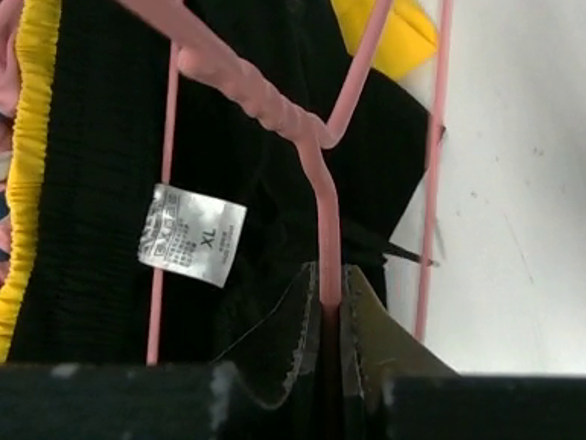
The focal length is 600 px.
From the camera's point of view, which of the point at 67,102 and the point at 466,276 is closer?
the point at 67,102

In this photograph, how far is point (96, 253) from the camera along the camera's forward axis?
0.240 meters

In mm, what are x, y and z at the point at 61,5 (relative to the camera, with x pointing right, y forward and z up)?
(-86, 227, 81)

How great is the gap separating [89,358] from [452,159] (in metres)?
0.370

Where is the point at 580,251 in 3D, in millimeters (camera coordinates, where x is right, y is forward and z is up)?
(233, 470, -24)

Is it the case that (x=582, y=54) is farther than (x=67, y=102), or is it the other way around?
(x=582, y=54)

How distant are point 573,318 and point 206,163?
0.342 m

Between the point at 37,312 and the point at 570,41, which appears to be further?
the point at 570,41

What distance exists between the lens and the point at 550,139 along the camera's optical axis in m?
0.487

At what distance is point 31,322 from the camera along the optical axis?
226mm

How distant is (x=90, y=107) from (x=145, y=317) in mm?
88

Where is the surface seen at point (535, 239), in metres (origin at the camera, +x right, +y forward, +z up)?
(0.201, 0.485, -0.014)

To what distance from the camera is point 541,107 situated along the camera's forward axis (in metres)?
0.492

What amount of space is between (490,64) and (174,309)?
0.376 metres

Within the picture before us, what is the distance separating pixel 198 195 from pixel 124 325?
2.41 inches

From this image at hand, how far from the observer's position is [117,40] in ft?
0.796

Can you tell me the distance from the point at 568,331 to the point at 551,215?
95mm

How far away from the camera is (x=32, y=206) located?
0.221 m

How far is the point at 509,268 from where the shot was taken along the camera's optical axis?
49.1 cm

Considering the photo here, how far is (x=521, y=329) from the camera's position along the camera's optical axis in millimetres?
483

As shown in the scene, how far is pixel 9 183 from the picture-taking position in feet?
0.707
